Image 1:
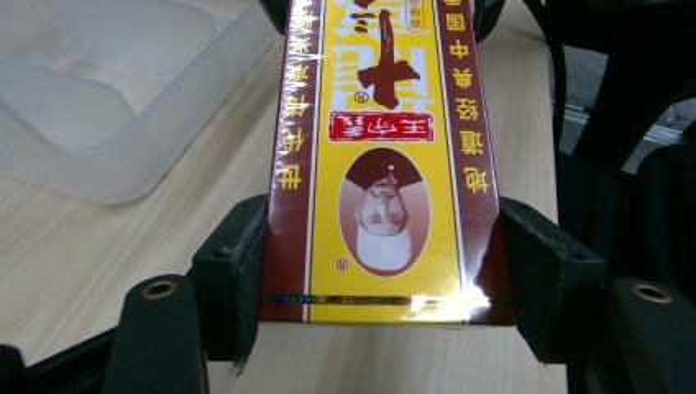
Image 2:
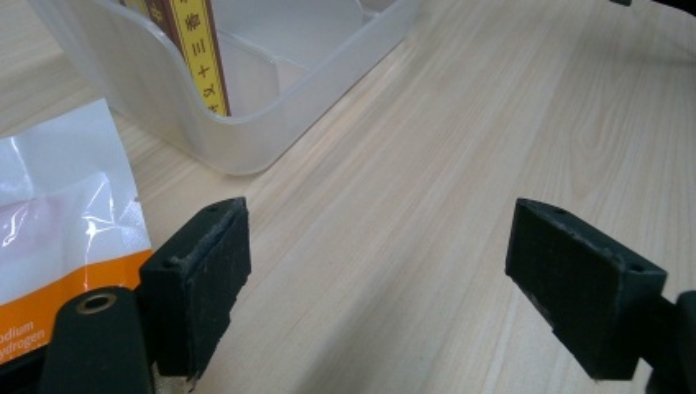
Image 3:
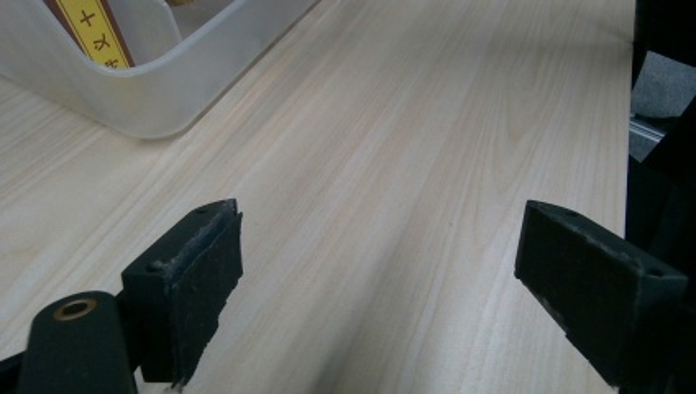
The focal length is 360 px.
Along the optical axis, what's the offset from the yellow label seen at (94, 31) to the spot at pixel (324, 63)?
8.3cm
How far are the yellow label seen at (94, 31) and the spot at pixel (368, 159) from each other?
13.4cm
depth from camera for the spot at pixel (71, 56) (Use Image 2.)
18.6cm
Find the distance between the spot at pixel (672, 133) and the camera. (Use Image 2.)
26.0cm
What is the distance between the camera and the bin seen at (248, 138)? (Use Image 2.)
16.3cm
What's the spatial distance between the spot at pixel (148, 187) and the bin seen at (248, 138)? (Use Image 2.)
6.9cm
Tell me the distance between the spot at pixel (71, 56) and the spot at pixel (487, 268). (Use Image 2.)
24.3cm
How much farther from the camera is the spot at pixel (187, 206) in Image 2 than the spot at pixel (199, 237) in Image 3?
11.0cm
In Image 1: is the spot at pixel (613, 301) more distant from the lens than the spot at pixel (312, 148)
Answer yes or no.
no
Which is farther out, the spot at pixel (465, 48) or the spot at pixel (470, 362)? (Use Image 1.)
the spot at pixel (470, 362)
